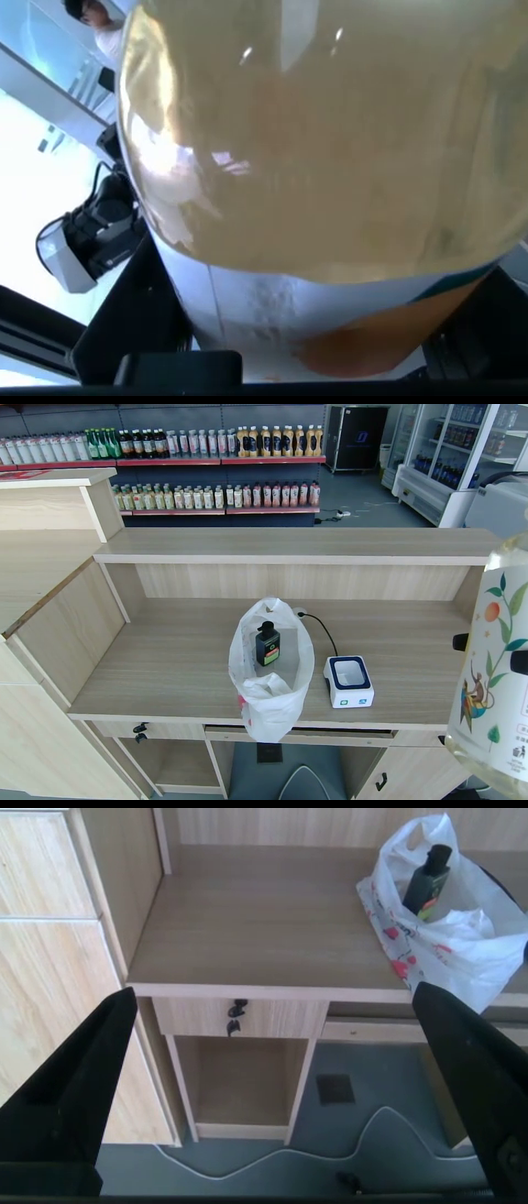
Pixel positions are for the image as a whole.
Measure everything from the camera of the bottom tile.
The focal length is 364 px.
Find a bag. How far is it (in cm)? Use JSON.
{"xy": [444, 924], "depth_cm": 46.6}
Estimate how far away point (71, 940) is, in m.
0.476
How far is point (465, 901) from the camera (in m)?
0.610
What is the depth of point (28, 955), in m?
0.496
